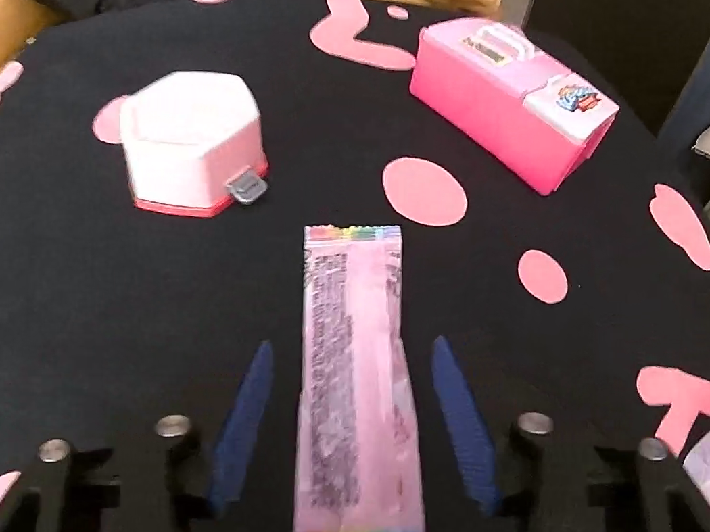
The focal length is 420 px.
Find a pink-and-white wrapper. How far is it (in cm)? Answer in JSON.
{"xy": [360, 472], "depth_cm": 11.6}
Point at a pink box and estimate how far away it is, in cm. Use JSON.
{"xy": [536, 115], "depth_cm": 18.1}
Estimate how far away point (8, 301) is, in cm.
12.9
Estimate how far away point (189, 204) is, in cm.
16.4
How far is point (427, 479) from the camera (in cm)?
12.0
